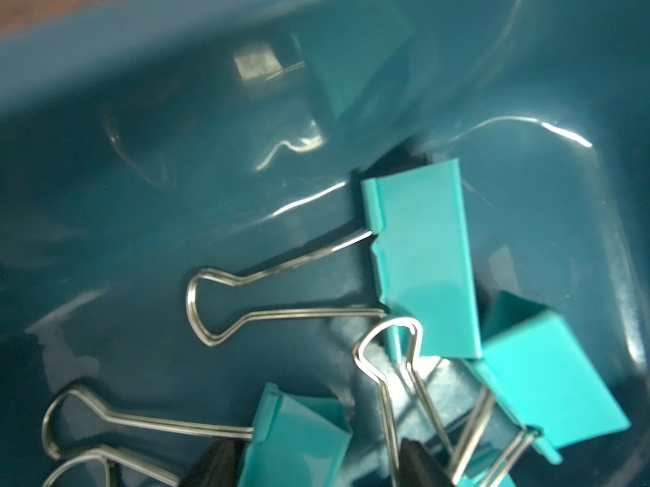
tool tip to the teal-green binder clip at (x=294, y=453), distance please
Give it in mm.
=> 12
